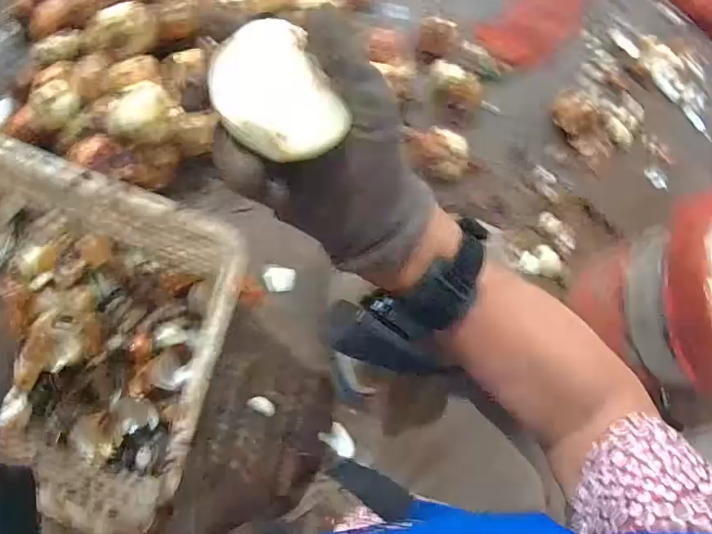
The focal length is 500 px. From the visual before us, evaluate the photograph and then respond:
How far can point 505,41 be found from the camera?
0.985m

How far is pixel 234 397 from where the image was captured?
731 millimetres

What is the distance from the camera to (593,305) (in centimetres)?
77.0

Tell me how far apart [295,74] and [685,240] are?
62.7 centimetres

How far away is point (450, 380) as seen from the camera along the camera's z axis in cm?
37.0

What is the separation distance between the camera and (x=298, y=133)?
223 mm

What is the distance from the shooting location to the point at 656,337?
66.6cm

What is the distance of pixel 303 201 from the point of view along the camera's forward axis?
26.9 cm

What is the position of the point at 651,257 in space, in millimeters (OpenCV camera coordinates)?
(471, -4, 704)

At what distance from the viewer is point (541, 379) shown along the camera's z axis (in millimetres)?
290

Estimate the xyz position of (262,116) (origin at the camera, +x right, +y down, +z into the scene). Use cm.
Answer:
(-4.2, -6.7, 21.7)

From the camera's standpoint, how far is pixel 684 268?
1.923 ft

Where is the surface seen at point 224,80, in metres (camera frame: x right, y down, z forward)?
(-0.060, -0.084, 0.212)
